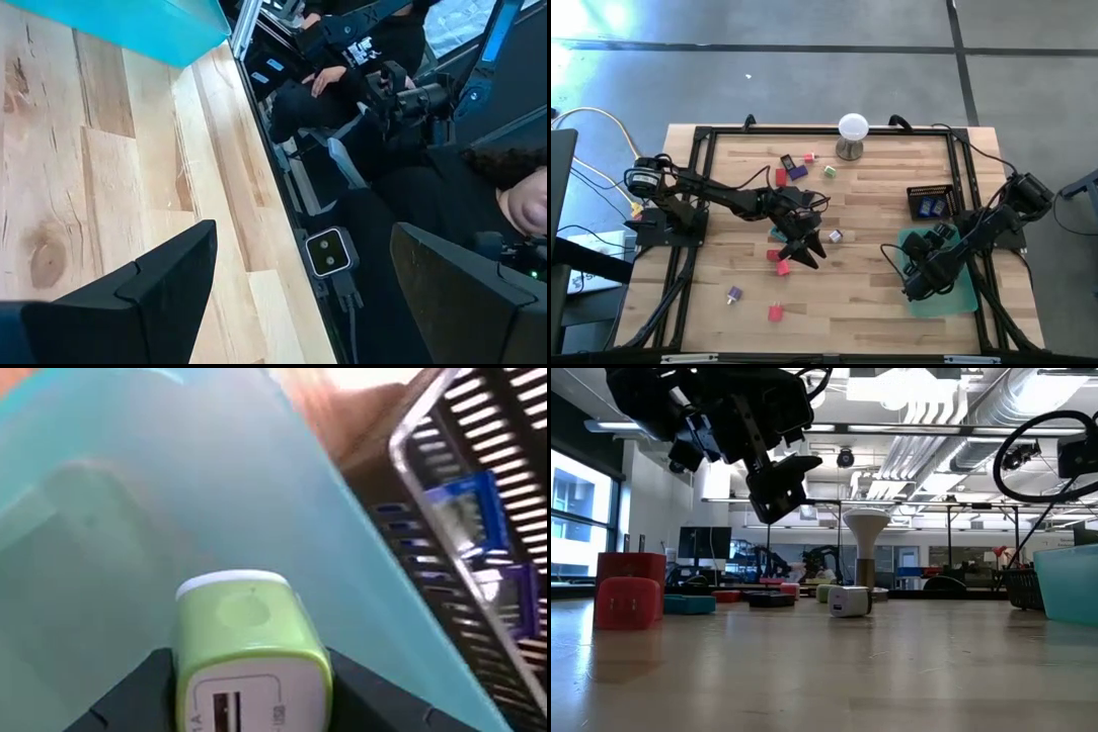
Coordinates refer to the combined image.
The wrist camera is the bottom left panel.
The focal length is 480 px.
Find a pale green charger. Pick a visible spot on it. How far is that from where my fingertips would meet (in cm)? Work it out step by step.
Where the fingertips would meet: pixel (254, 664), depth ≈ 10.9 cm
Pale green charger: pixel (248, 670), depth ≈ 8.5 cm
Ahead = object depth − fingertip depth = 8.5 − 10.9 = -2.4 cm
Right of the fingertips ≈ -0.3 cm
Down from the fingertips ≈ -0.3 cm
Straight-line distance = √(ahead² + right² + down²) = √((-2.4)² + (-0.3)² + (-0.3)²) = 2.4 cm
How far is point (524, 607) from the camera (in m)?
0.217
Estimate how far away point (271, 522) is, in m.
0.170
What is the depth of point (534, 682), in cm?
15.1
